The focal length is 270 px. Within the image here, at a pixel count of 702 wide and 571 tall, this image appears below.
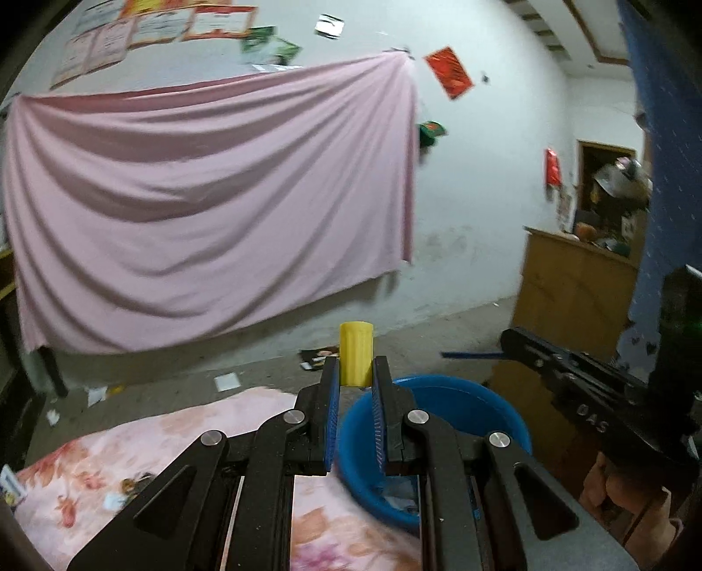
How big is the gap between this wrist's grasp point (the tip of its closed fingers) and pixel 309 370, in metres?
1.059

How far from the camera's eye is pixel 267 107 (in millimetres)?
750

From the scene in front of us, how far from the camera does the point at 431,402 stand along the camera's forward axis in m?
0.416

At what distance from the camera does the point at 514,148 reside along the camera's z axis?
1538mm

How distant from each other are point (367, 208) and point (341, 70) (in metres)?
0.631

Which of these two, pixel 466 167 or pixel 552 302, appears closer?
pixel 552 302

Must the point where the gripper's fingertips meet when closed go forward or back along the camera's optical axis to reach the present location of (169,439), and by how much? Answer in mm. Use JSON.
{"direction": "forward", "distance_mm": 79}

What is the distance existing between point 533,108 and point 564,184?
1092 mm

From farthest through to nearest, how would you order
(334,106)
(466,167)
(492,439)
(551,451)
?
(466,167) > (334,106) > (551,451) > (492,439)

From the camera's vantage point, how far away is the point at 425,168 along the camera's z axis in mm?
1228

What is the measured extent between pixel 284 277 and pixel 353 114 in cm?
72.2

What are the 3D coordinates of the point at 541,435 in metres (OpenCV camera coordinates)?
(0.605, 0.443, 0.620)

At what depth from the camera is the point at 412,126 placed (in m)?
1.017

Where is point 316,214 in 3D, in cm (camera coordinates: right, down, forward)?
(-13.5, -30.8, 97.8)

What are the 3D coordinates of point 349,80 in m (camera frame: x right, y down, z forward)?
(-0.011, -0.892, 0.854)

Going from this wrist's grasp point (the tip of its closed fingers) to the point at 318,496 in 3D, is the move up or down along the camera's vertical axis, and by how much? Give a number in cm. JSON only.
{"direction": "down", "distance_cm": 13.5}

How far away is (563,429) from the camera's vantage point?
1.790 feet

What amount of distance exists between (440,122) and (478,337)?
124.7 centimetres

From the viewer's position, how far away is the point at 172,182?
68.8 cm

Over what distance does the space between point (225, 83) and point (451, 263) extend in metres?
1.492

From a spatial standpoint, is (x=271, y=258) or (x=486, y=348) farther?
(x=486, y=348)

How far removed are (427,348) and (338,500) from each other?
1.250m

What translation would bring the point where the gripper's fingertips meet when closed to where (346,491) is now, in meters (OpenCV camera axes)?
(-0.006, 0.184, 0.115)

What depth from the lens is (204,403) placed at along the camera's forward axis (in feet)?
2.815

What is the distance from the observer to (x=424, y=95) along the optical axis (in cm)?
107.1

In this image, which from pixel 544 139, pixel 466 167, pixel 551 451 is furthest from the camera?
pixel 544 139

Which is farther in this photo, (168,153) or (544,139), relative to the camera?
(544,139)
